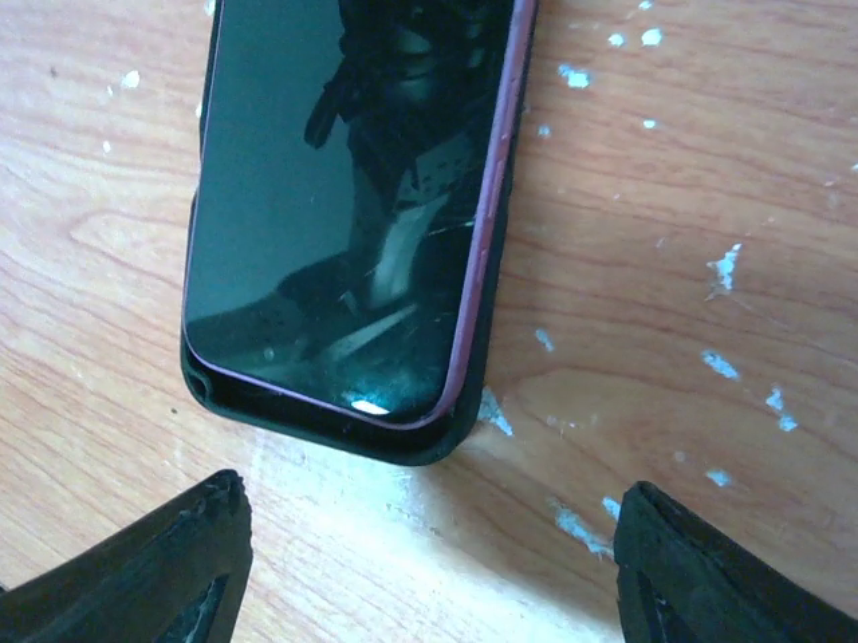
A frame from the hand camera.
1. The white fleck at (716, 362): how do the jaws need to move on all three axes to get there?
To get to the white fleck at (716, 362): 5.2 centimetres to the right, 2.1 centimetres up and 1.4 centimetres forward.
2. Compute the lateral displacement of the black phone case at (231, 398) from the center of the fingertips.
Just about 4.9 centimetres to the left.
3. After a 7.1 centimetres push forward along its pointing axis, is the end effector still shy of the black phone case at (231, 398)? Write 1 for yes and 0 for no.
0
